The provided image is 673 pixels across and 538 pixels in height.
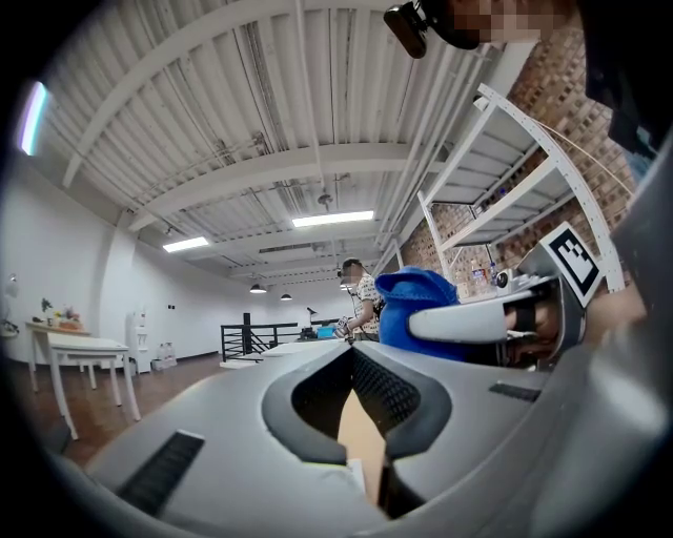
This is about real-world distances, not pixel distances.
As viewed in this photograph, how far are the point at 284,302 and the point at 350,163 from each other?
161.38 inches

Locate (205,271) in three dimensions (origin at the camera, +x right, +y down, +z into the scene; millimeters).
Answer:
(-3784, 155, 3453)

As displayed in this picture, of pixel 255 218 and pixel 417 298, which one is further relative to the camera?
pixel 255 218

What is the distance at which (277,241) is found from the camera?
3229mm

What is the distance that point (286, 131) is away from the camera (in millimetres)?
1387

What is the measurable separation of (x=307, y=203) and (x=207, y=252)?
2.796 metres

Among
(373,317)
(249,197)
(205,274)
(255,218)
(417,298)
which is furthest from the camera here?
(205,274)

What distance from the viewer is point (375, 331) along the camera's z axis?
55.29 inches

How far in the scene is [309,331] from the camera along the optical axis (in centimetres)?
222.2

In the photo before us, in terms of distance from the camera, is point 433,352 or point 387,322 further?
point 387,322

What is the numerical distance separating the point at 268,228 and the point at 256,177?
5.418 feet

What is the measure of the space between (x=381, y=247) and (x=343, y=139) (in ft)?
9.819

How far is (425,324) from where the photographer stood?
4.13 inches

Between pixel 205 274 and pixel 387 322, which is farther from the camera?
pixel 205 274

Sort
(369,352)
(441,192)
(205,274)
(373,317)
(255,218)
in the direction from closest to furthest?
(369,352), (441,192), (373,317), (255,218), (205,274)

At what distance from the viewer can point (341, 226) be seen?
10.626 feet

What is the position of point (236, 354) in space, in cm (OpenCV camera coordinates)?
(-239.6, 193.3, 278.2)

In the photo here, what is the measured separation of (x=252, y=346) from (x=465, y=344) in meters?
4.470

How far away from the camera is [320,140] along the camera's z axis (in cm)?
158.2

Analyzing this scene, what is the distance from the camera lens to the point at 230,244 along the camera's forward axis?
3166 mm

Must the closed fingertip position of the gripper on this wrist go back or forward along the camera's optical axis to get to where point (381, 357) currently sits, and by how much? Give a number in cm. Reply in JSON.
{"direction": "back", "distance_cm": 2.9}

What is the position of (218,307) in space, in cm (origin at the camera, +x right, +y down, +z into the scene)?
(-353.5, 114.7, 361.6)

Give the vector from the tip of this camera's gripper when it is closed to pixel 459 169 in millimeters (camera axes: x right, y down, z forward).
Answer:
(764, -716, 749)

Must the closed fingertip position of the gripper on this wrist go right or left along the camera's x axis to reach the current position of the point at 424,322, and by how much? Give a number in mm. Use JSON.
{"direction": "right", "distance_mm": 49}

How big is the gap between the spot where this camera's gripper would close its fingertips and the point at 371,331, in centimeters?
143.3

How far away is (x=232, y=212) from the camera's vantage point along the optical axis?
245.5 cm

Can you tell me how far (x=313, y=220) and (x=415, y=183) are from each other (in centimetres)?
163.4
